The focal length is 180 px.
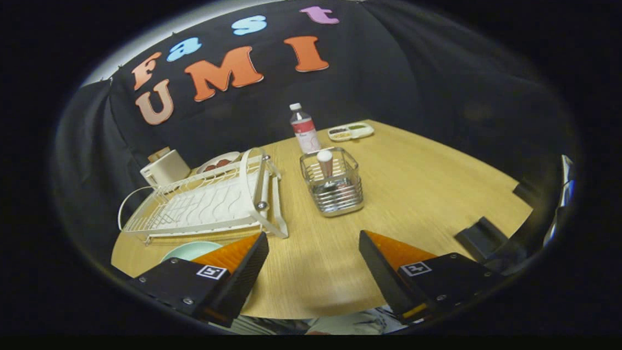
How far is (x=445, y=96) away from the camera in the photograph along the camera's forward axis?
0.576 m

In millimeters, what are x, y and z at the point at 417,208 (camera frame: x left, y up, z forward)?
(-175, -63, 254)

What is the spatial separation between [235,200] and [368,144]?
39.6cm

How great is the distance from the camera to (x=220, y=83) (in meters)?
0.591

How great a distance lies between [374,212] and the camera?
0.912 feet

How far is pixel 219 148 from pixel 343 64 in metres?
0.700

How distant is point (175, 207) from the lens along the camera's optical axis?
17.49 inches

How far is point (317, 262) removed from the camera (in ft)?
0.738

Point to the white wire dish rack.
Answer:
[208,202]

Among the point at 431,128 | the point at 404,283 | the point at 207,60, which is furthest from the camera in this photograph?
the point at 431,128

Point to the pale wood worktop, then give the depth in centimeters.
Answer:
[434,189], 27.5 centimeters

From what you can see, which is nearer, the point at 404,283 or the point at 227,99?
the point at 404,283

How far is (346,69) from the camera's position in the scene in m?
0.630

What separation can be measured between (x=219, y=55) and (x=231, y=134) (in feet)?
1.390

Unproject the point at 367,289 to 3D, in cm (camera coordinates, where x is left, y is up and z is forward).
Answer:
(-7.0, -15.9, 16.8)

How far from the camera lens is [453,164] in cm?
31.0

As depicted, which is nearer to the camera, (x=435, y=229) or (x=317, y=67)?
(x=435, y=229)

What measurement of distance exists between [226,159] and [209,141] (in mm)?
180

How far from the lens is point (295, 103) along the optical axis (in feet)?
2.269
